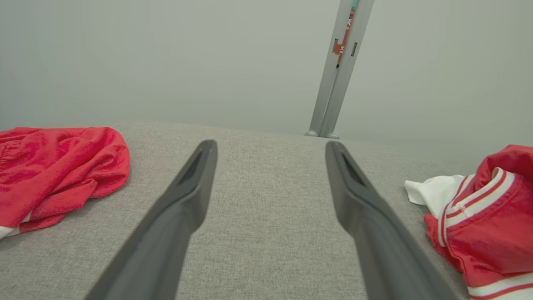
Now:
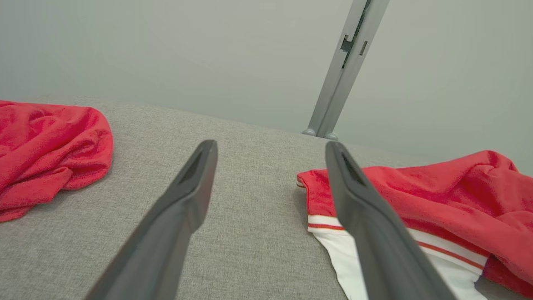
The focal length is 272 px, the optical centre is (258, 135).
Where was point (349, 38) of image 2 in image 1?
[339, 41]
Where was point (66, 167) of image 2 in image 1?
[92, 179]
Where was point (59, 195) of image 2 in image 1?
[88, 202]
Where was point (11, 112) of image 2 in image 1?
[42, 136]
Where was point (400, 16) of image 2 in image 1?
[385, 16]
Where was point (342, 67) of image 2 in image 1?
[337, 67]
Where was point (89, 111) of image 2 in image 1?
[107, 131]
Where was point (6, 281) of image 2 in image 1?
[51, 274]
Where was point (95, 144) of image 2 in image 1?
[114, 157]
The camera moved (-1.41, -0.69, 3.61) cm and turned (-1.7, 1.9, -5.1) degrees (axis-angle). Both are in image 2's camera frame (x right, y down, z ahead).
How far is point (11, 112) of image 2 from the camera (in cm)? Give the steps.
Same point in image 1: (42, 136)
Lens distortion: too large to triangulate
Depth by eye ≈ 23.5 cm
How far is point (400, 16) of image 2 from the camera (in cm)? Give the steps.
Same point in image 1: (385, 16)
Lens distortion: small
Corrected for the turn = (385, 16) rotated by (1.7, -1.9, 5.1) degrees = (386, 20)
Shift in x = 386 − 400 = -14 px
Pixels from centre = 386 − 258 = 128 px
Depth = (focal length × move right − pixels from centre × move ahead) ÷ shift = (272 × (-1.41) − 128 × 3.61) ÷ (-14) = (-383.52 − 462.08) ÷ (-14) = -845.6 ÷ (-14) = 60.4 cm
